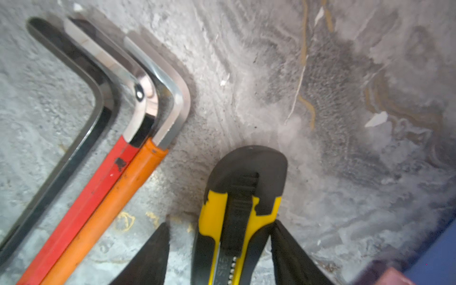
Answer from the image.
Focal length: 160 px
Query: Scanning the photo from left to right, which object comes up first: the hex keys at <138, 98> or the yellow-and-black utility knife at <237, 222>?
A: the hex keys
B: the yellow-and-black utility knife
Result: A
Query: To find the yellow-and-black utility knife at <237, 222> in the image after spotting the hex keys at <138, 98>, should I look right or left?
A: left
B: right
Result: B
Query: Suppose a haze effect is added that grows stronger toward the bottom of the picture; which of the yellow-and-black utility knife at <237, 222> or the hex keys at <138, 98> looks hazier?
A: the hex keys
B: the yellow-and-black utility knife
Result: B
